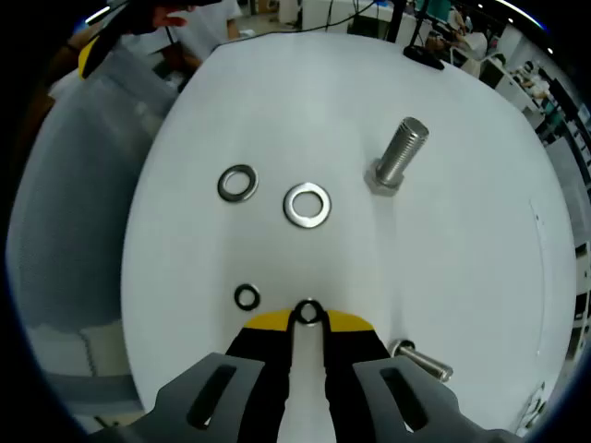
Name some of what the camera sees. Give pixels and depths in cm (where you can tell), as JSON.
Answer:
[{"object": "small bolt", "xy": [421, 362]}, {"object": "small washer", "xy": [307, 313], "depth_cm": 12.2}, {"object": "large upright bolt", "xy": [400, 155], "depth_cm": 11.1}]

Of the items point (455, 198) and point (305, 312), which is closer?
point (305, 312)

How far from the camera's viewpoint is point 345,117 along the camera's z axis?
177mm

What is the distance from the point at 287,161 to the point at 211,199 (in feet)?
0.233

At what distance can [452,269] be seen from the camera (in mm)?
128

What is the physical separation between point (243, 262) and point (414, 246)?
12.9cm

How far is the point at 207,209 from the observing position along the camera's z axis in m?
0.145

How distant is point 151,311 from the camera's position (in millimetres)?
118

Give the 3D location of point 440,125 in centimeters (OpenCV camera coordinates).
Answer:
(17.6, -12.8, 18.2)

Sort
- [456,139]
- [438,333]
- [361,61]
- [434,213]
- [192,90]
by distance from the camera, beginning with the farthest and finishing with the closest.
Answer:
[361,61] > [192,90] > [456,139] > [434,213] > [438,333]

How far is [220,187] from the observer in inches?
5.91

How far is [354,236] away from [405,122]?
0.282 ft

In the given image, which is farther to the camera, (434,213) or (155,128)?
(155,128)

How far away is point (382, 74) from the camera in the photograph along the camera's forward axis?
216mm

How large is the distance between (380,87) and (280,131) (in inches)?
6.45

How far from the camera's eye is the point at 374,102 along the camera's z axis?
0.187m

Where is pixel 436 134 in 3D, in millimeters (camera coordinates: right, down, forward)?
(160, -109, 175)

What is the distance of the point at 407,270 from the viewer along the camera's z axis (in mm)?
129
